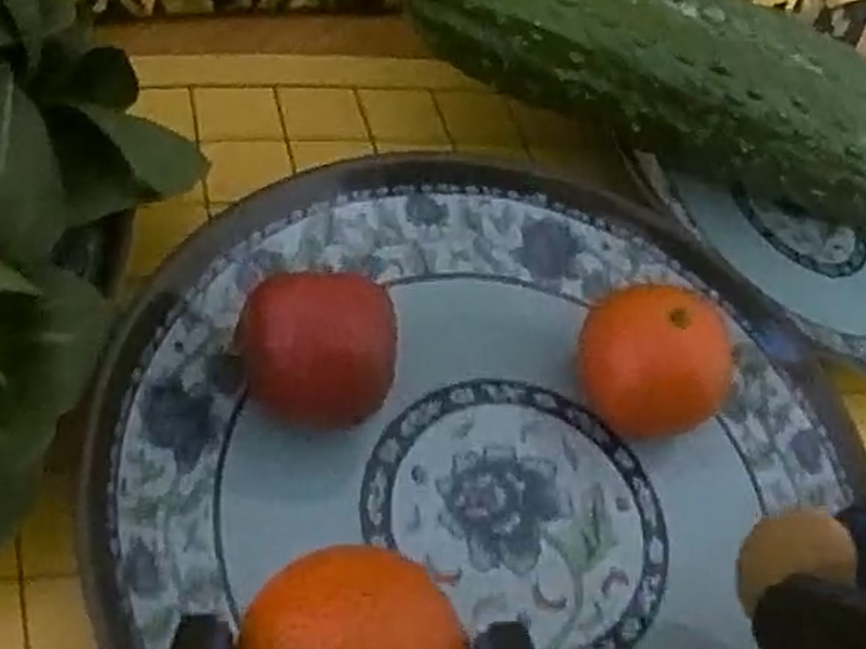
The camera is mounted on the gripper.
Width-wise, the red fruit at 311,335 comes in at 0.029 m.
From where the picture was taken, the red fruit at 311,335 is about 0.160 m away.
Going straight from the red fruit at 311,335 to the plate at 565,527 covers 0.067 m.
